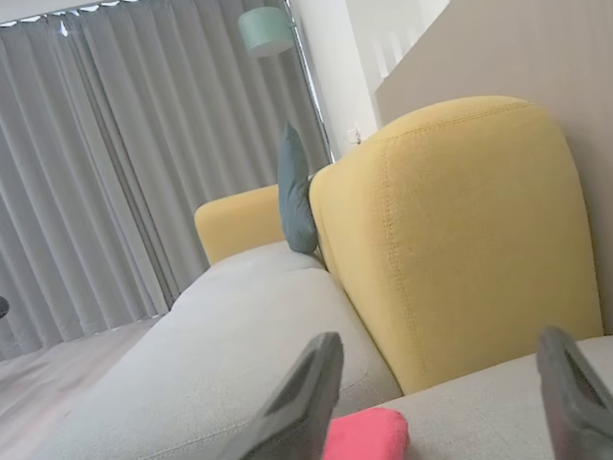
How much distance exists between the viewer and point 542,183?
0.595 metres

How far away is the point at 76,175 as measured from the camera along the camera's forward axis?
3.797 meters

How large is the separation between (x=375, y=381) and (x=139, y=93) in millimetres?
3497

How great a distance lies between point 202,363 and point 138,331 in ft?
8.869

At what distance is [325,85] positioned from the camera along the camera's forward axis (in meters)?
3.058

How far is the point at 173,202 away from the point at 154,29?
1.142 meters

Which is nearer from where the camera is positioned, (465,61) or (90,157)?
(465,61)

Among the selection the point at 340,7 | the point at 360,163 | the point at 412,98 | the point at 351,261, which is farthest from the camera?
the point at 340,7

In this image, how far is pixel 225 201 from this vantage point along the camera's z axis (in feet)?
10.071

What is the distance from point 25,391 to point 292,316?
2.251 metres

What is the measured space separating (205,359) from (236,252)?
6.963ft

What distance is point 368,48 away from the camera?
189.3 centimetres

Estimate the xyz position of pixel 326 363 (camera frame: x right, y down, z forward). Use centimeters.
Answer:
(0.4, 2.6, 9.5)

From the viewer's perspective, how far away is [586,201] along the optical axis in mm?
644

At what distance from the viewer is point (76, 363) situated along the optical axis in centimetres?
303.3

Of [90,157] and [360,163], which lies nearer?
[360,163]

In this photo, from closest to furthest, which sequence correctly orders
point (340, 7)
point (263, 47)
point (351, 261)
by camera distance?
point (351, 261)
point (340, 7)
point (263, 47)

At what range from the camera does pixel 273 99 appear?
383.3 cm

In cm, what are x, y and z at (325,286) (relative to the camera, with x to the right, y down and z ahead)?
(5.2, 15.8, 139.5)

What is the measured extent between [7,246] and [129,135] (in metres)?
1.096

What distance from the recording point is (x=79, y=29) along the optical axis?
12.415ft

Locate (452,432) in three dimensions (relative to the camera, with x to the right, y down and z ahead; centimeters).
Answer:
(12.1, 17.4, 38.6)

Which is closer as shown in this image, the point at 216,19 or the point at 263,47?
the point at 263,47
